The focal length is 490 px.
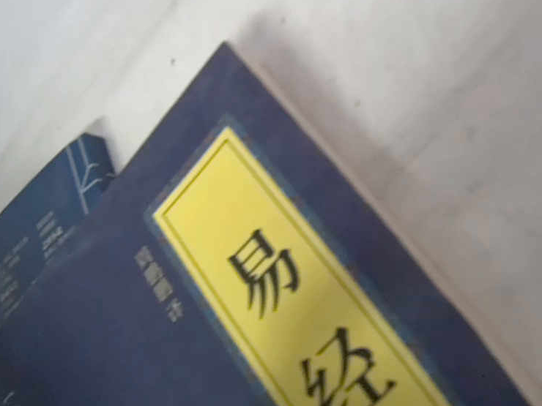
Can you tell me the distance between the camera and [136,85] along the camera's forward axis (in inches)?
6.45

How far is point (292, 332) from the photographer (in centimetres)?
10.7

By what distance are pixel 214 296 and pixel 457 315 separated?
55 mm

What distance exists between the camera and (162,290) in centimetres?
12.5

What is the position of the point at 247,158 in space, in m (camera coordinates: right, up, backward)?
(-0.005, 0.010, -0.118)

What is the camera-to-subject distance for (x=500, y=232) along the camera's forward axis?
96 millimetres

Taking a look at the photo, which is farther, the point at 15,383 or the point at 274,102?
the point at 15,383

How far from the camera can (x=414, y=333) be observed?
96mm

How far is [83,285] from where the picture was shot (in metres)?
0.139

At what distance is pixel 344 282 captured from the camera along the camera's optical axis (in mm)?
104

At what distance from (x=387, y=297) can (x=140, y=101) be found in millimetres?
103

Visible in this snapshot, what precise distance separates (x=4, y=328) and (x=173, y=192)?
0.071 metres

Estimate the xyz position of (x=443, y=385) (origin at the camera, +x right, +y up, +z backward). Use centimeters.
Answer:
(3.3, -3.2, -9.2)

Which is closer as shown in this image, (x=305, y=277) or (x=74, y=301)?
(x=305, y=277)

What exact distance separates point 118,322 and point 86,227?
0.090 feet

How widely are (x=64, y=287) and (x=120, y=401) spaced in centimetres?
3.5

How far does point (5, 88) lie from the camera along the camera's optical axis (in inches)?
8.36

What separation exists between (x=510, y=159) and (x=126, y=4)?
0.439 feet

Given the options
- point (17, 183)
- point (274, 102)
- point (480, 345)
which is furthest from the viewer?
point (17, 183)

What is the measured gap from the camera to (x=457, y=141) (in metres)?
0.102

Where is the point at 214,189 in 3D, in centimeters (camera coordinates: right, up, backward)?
(-1.3, 0.3, -12.2)

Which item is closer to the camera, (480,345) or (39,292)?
(480,345)

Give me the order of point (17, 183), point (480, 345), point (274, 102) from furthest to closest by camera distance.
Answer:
point (17, 183)
point (274, 102)
point (480, 345)
